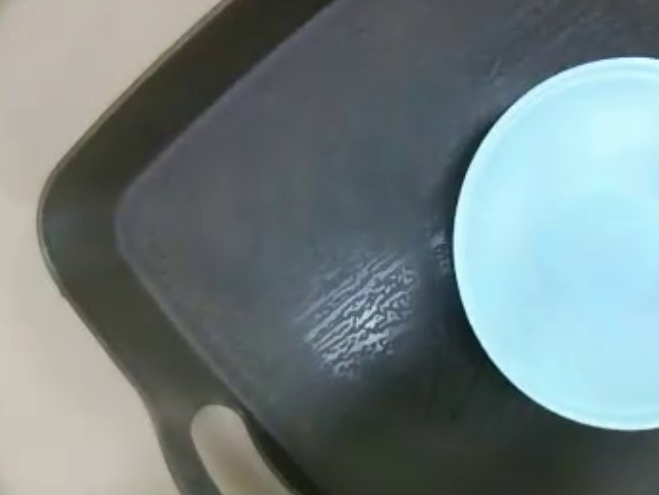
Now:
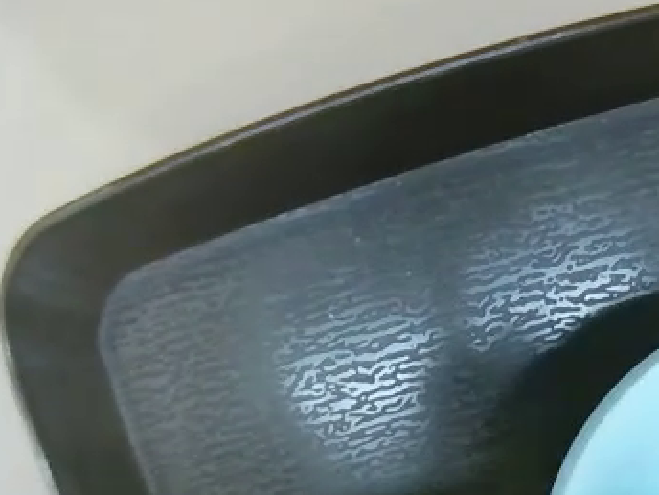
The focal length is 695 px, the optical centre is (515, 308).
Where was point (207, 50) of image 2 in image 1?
[125, 27]
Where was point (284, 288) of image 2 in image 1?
[231, 152]
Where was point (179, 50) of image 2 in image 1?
[106, 35]
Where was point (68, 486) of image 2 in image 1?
[129, 360]
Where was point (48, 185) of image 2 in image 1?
[49, 159]
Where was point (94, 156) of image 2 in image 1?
[74, 126]
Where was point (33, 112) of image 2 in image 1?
[20, 119]
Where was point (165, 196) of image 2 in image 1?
[131, 121]
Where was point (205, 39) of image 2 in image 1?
[121, 20]
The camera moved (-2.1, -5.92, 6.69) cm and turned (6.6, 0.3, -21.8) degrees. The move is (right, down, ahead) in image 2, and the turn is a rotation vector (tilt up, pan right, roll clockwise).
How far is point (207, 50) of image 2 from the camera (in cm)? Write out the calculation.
Match in image 1: (125, 27)
Lens distortion: too large to triangulate
Depth ≈ 16.5 cm
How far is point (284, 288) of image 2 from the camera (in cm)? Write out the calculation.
Match in image 1: (231, 152)
Lens distortion: too large to triangulate
Depth ≈ 17.3 cm
